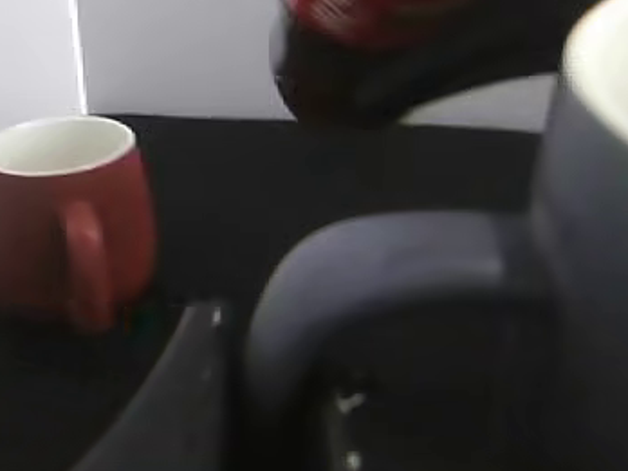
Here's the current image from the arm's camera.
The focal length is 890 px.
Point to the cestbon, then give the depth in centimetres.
I can't see the cestbon here.
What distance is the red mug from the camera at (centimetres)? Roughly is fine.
Roughly 41 centimetres from the viewpoint.
